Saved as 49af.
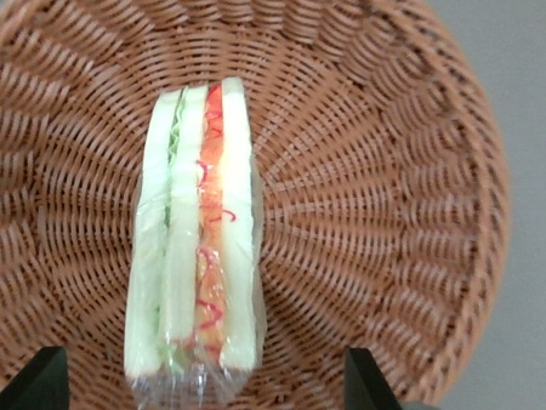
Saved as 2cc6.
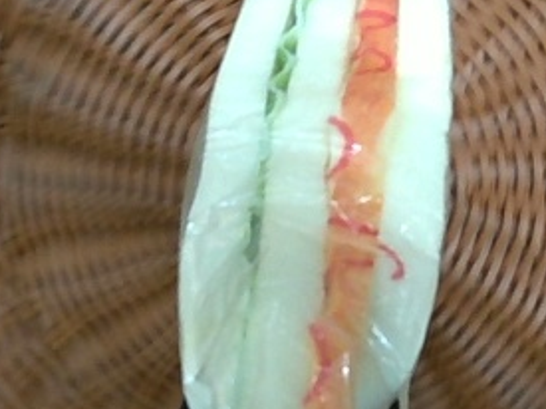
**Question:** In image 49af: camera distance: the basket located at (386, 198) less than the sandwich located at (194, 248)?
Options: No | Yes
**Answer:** No

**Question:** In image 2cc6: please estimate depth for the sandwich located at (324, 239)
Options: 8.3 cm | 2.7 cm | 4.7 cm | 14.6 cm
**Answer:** 14.6 cm

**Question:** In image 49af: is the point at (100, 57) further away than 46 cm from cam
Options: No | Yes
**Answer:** No

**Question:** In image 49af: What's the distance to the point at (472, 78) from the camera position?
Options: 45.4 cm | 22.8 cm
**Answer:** 22.8 cm

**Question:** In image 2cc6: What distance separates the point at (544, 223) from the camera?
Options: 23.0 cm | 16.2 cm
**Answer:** 23.0 cm

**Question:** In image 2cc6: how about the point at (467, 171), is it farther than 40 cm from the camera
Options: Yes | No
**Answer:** No

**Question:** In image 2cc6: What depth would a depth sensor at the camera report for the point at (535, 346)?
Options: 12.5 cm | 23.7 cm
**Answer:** 23.7 cm

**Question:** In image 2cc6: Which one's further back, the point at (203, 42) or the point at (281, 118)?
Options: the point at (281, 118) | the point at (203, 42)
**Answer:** the point at (203, 42)

